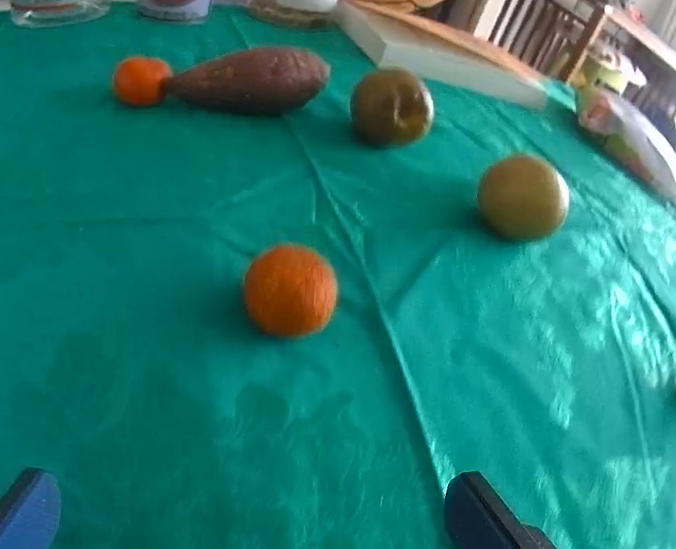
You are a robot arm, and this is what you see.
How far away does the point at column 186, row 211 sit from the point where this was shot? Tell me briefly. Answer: Around 19.4cm.
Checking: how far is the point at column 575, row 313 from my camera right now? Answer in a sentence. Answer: The depth is 24.2cm.
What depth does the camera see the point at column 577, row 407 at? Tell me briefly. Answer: Close to 19.6cm.
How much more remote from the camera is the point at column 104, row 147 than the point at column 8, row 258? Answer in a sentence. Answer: I'd say 5.9cm.
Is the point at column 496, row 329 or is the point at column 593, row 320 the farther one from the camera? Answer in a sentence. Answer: The more distant is the point at column 593, row 320.
